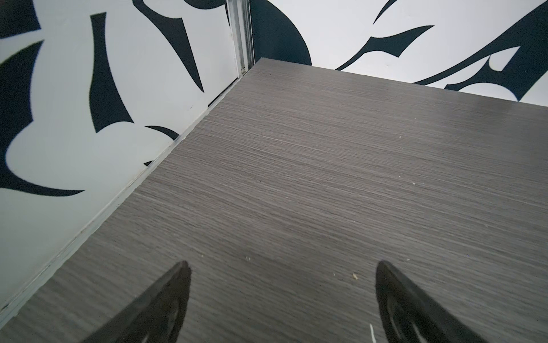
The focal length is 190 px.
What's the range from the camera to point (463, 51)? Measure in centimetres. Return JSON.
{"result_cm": 33}
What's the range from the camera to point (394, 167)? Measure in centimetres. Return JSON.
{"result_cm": 23}
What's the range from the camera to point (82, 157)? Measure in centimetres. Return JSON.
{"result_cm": 21}
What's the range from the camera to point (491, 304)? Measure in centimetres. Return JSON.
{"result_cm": 14}
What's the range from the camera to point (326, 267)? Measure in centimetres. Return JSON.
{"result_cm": 16}
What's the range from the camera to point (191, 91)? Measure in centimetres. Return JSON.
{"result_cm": 34}
